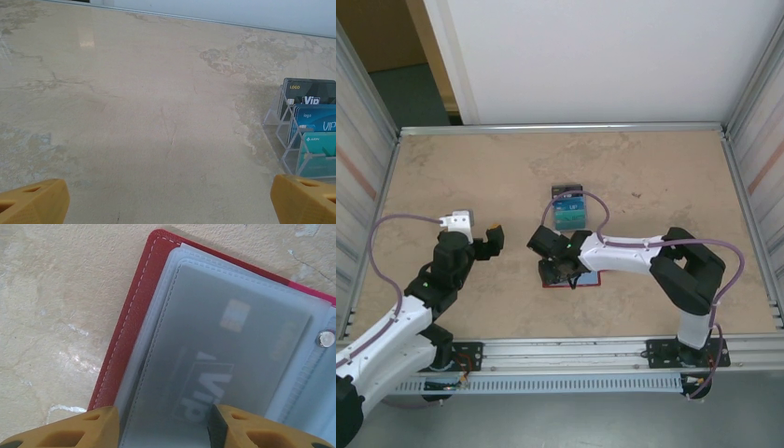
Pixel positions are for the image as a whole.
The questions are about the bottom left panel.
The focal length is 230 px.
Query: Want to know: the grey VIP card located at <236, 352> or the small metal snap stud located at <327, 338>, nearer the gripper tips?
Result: The grey VIP card.
